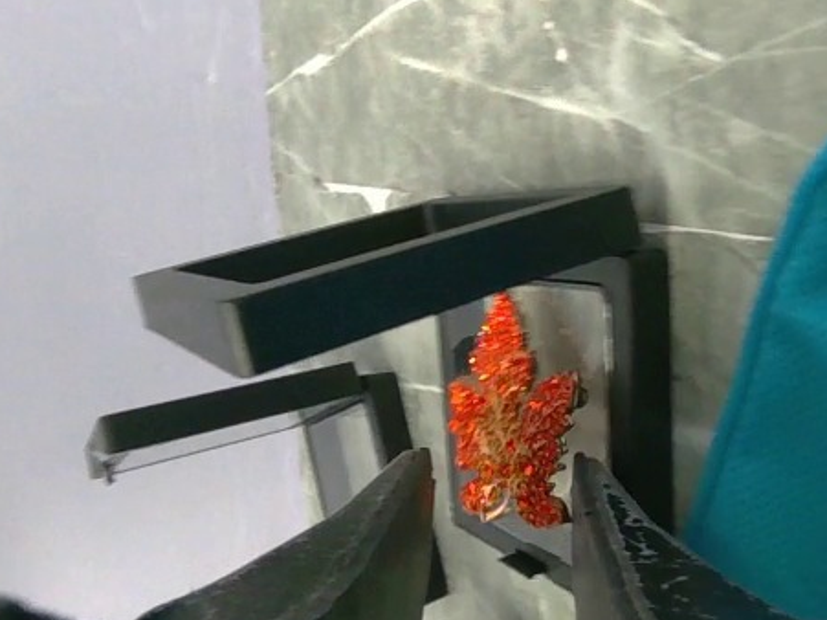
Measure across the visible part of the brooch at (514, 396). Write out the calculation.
True span ≈ 3.5 cm
Endpoints: (500, 515), (523, 329)
Span in the image = √((523 − 500)² + (515 − 329)²) = 187 px
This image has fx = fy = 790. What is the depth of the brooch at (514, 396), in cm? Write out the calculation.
Distance = focal length × true span ÷ span in the image = 790 × 3.5 ÷ 187 = 14.8 cm
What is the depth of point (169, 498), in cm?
31.6
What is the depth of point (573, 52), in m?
0.15
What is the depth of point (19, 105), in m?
0.26
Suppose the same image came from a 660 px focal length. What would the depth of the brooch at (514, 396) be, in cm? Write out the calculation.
Distance = focal length × true span ÷ span in the image = 660 × 3.5 ÷ 187 = 12.4 cm
